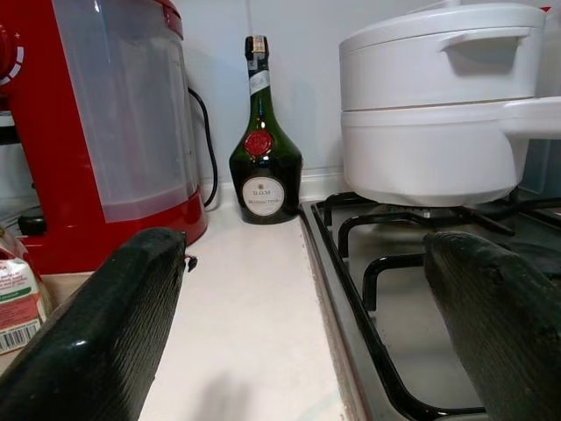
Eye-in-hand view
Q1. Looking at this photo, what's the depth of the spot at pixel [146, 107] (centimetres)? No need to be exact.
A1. ~37 centimetres

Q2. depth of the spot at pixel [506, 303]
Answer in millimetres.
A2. ~66 millimetres

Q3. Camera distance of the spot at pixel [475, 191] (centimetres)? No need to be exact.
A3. ~33 centimetres

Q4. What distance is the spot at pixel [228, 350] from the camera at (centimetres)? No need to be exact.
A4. ~23 centimetres

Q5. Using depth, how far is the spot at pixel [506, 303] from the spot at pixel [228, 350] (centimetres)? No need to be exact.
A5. ~20 centimetres

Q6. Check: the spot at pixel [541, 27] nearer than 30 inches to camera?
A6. Yes

